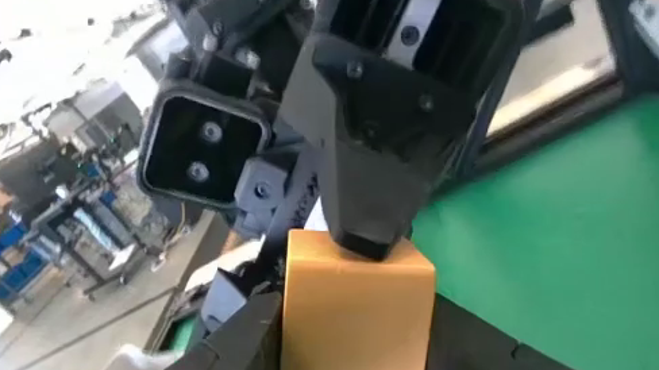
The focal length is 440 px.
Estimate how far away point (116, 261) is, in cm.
434.2
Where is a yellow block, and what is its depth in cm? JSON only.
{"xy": [359, 300], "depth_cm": 9.1}
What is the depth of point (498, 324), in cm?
35.9
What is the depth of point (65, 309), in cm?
452.6
